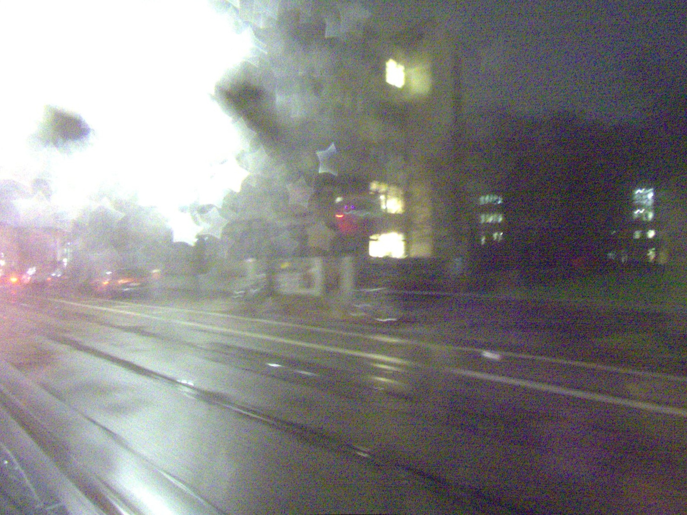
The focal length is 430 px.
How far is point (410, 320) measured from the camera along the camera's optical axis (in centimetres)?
1107

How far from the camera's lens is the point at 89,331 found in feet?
34.1

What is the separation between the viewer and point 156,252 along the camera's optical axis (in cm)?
5194

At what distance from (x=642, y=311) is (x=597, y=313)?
1033 mm

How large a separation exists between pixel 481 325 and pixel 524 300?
533cm

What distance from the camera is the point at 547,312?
11.8 m

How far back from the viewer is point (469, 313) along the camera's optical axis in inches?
483

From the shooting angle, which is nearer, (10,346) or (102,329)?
(10,346)

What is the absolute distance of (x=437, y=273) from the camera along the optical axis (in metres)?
33.7

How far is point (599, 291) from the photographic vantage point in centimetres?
1738

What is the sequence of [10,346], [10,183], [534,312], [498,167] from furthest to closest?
[10,183] > [498,167] > [534,312] > [10,346]

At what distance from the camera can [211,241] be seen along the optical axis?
43731mm

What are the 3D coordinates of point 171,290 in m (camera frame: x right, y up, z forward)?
(-11.30, -2.10, 28.71)

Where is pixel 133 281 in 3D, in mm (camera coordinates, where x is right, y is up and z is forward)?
(-10389, -1147, 21668)

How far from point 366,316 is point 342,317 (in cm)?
66

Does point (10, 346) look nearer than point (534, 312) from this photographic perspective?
Yes

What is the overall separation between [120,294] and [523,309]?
18504 mm

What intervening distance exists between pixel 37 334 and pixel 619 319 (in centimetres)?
1387

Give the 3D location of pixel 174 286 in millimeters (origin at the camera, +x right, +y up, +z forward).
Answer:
(-11028, -1820, 28490)

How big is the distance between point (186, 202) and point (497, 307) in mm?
40754

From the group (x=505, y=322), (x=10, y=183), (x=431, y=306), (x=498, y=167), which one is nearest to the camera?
(x=505, y=322)

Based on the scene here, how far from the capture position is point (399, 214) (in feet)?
36.9

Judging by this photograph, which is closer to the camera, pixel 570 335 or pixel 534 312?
pixel 570 335
